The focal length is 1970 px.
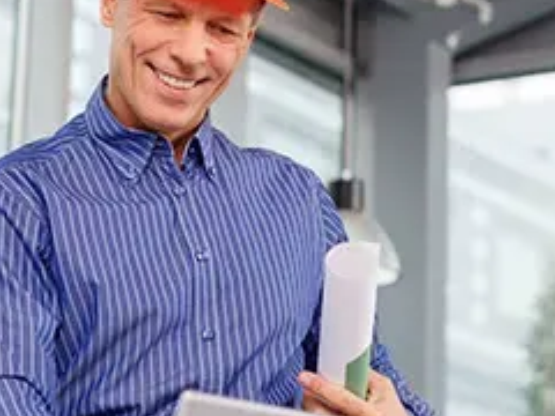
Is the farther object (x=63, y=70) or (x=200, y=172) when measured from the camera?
(x=63, y=70)

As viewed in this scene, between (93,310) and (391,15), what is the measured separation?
5.72 m

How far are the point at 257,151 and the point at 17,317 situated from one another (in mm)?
515

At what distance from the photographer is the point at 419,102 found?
766cm

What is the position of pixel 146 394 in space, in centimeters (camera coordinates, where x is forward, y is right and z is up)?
(217, -14, -20)

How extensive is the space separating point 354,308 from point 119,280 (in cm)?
31

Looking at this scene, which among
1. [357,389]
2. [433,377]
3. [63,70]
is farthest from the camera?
[433,377]

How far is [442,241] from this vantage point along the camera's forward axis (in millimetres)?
7661

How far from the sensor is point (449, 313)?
7614 mm

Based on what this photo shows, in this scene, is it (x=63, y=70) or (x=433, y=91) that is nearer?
(x=63, y=70)

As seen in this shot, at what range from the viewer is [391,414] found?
85.4 inches

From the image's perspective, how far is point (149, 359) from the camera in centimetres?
218

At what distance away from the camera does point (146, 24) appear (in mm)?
2237

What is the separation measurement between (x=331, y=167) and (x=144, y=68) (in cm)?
550

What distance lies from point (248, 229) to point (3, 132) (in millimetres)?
3882

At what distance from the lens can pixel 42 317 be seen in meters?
2.13

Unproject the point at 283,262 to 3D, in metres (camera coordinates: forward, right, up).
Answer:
(2.33, 0.01, -0.06)

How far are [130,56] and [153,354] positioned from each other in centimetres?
35

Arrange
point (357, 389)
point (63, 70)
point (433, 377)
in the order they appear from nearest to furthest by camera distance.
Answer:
point (357, 389), point (63, 70), point (433, 377)

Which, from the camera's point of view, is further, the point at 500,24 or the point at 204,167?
the point at 500,24

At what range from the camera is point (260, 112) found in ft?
24.2

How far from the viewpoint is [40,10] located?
20.4 feet

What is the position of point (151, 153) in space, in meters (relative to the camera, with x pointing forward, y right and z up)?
(2.31, -0.15, 0.06)
